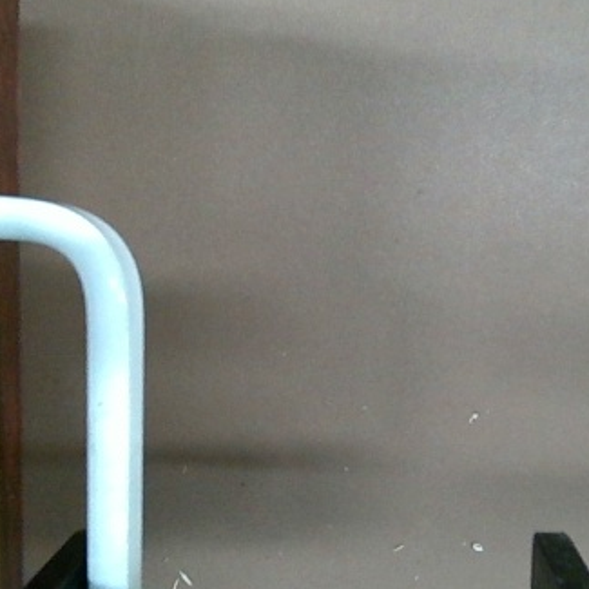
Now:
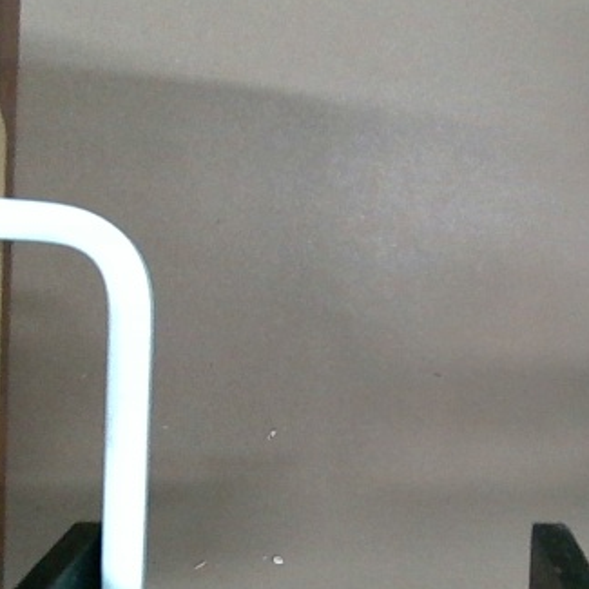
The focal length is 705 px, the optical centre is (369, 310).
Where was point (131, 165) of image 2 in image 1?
[351, 119]
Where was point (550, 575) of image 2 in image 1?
on the gripper
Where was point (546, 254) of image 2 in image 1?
out of view
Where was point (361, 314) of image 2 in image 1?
out of view
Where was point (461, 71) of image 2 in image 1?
out of view
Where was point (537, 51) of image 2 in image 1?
out of view
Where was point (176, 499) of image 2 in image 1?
[397, 465]
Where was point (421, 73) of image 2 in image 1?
out of view
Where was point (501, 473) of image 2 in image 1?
out of view
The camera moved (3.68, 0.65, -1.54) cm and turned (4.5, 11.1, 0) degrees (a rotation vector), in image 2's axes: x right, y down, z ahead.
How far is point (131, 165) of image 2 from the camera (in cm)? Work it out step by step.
In image 1: (351, 119)
Lens distortion: small
With the camera's turn undone = (351, 119) rotated by (-4.5, -11.1, 0) degrees = (213, 174)
Shift in x = 213 - 131 = 82 px
Pixels from centre = 213 - 369 = -156 px
Depth = (focal length * move right - pixels from centre * move ahead) / shift = (705 * 3.68 - (-156) * (-1.54)) / 82 = (2594.4 - 240.24) / 82 = 2354.16 / 82 = 28.7 cm
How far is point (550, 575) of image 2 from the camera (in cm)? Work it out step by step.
In image 1: it moves with the camera, so can't triangulate
Estimated depth ~ 13.7 cm
